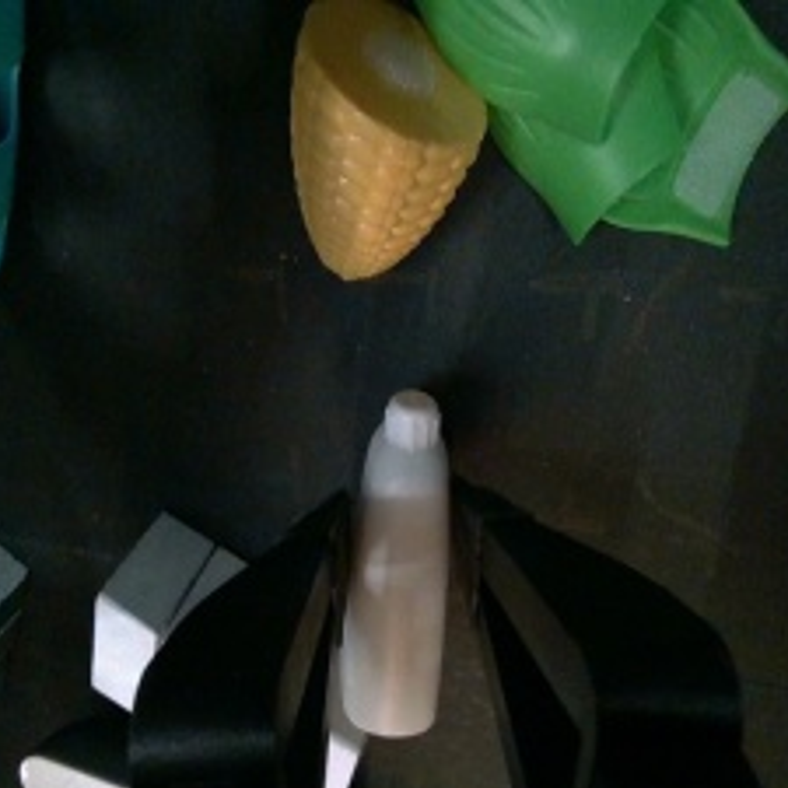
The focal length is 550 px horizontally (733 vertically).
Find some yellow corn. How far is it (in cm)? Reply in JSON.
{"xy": [383, 141], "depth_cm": 9.9}
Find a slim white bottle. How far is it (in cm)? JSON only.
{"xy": [390, 579], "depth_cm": 13.2}
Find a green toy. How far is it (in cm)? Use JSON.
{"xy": [625, 106], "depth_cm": 10.5}
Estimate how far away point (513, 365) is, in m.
0.148
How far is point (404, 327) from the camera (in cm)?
15.3
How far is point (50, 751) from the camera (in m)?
0.231
